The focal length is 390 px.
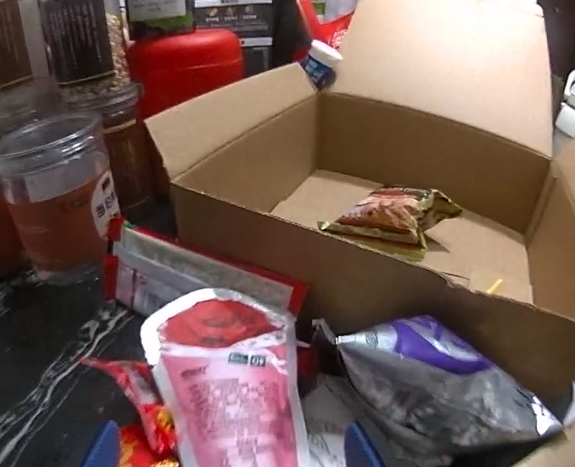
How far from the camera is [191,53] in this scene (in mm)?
285

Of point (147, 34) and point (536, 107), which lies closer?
point (147, 34)

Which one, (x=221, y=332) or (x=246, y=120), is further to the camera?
(x=246, y=120)

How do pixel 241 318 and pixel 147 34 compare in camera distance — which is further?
pixel 147 34

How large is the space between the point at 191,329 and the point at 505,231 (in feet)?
1.04

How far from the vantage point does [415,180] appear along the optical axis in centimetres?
38.1

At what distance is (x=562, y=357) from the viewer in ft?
0.47

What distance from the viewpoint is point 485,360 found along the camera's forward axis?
0.13m

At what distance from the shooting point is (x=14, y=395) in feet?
0.57

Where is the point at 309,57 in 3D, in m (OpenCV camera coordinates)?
(0.026, -0.176, 0.363)

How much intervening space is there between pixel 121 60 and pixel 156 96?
44mm

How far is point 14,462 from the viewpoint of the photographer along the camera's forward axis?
0.462 ft

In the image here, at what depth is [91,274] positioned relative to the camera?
10.30 inches

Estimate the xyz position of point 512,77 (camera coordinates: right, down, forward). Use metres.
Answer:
(0.234, -0.172, 0.338)

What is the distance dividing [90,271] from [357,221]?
19.7 cm

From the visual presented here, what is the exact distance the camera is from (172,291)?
216 millimetres

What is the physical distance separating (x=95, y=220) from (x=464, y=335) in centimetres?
23.6

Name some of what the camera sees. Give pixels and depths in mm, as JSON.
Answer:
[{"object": "smooth red canister", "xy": [187, 66], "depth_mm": 288}, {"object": "crinkled red candy wrapper", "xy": [139, 455], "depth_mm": 128}, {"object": "pink cone-shaped pouch", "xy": [241, 442], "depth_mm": 124}, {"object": "corrugated cardboard box", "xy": [369, 289], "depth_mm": 170}]
